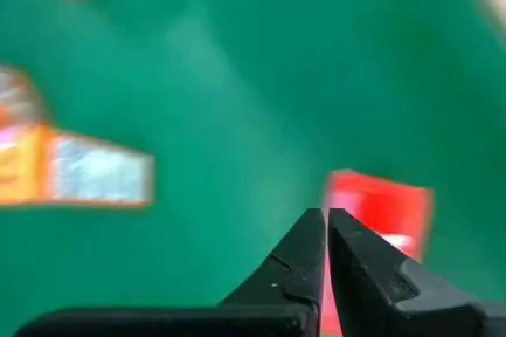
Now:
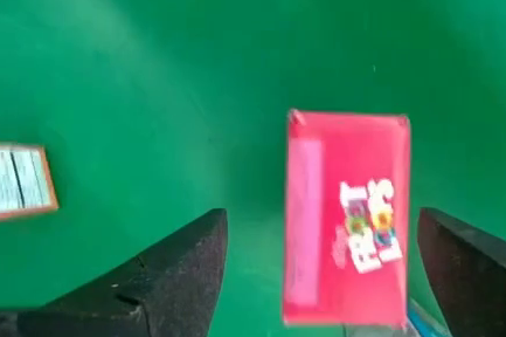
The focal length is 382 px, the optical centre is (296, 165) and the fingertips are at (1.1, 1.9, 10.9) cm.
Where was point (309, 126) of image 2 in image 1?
[351, 183]
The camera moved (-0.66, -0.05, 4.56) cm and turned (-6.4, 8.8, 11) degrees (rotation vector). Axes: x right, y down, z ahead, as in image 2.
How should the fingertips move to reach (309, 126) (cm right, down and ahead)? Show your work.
Same point in image 1: (351, 183)
Lens distortion: small
Corrected for the turn = (351, 183) rotated by (6.4, -8.8, -11) degrees = (291, 135)
Parallax in x = 291 - 309 = -18 px
Pixels from centre = 291 - 296 = -5 px
Depth = (focal length · move right - pixels from centre · move ahead) / parallax = (382 · (-0.66) - (-5) · 4.56) / (-18) = (-252.12 - (-22.8)) / (-18) = -229.32 / (-18) = 12.7 cm
Right of the camera = (x - centre x) · depth / focal length = (309 - 296) · 12.7 / 382 = 0.4 cm
Down from the camera = (y - centre y) · depth / focal length = (126 - 165) · 12.7 / 382 = -1.3 cm
From the fingertips = (right, down, depth) - fingertips = (0.4, -1.3, 12.7) - (1.1, 1.9, 10.9) = (-0.7, -3.2, 1.8) cm
If I closed now, would that point be between the fingertips? no
